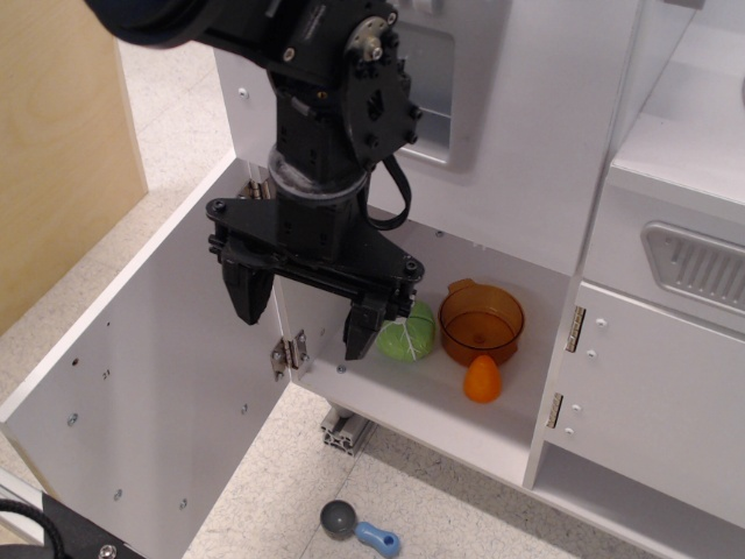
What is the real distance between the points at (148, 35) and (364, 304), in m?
0.174
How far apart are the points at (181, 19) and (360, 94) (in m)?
0.081
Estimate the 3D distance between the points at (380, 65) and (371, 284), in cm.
11.3
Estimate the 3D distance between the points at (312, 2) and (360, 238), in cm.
14.0
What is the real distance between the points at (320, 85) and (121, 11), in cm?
10.6
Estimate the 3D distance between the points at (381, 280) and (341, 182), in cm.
6.0
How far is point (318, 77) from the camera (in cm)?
21.6
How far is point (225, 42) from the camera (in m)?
0.187
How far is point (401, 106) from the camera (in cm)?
25.9
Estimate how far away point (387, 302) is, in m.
0.322
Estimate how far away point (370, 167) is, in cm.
27.0
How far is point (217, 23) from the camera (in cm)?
17.9
